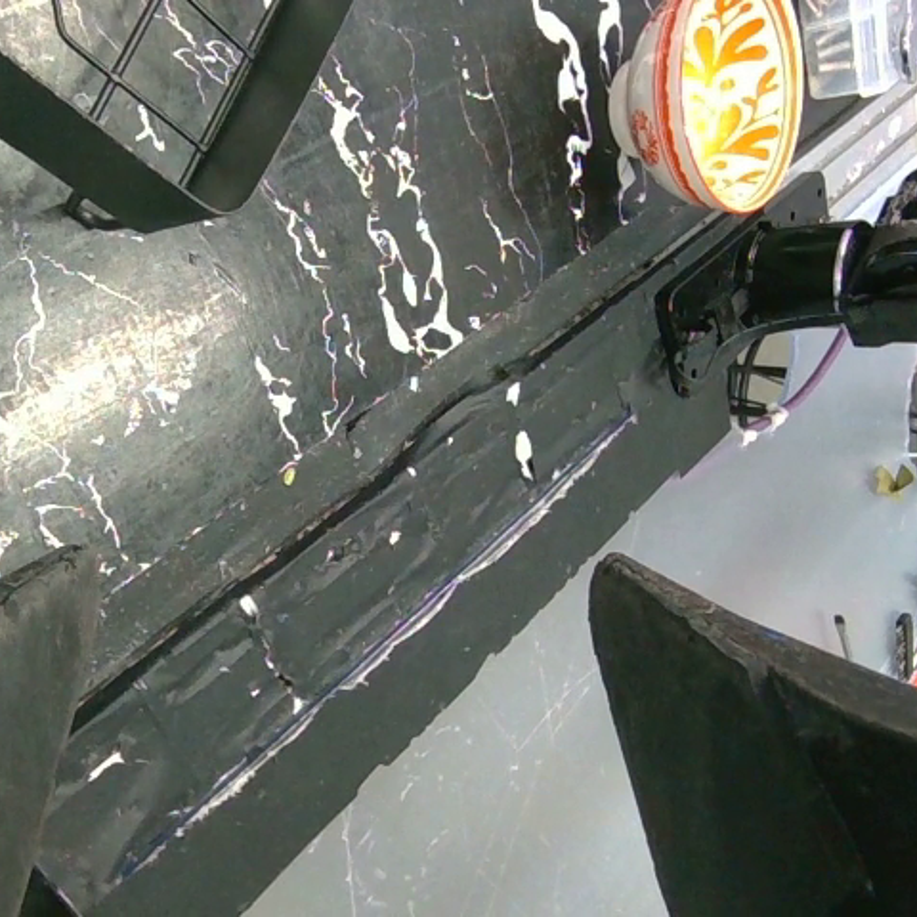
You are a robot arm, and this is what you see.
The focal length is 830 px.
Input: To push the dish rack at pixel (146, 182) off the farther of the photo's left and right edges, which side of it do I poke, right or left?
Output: left
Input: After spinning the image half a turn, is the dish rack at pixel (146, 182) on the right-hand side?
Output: yes
